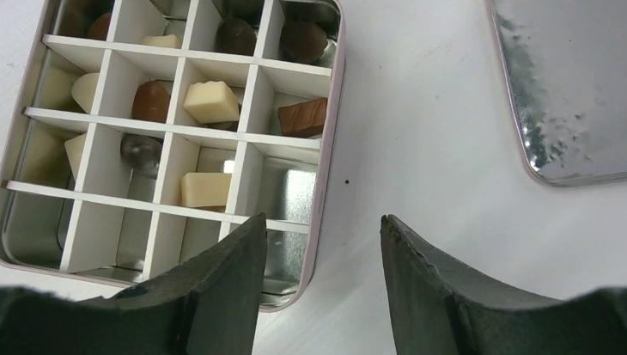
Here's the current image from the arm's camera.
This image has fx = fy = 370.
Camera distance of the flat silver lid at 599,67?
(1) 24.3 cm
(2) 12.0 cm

(1) 24.3 cm

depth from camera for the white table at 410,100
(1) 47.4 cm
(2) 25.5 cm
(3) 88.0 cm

(2) 25.5 cm

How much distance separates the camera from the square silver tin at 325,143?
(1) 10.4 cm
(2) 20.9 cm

(2) 20.9 cm

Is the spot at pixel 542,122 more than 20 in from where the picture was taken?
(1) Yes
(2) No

(2) No

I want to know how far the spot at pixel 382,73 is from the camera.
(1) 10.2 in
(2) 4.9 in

(1) 10.2 in

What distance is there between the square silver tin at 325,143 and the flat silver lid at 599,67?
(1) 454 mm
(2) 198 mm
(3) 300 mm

(2) 198 mm

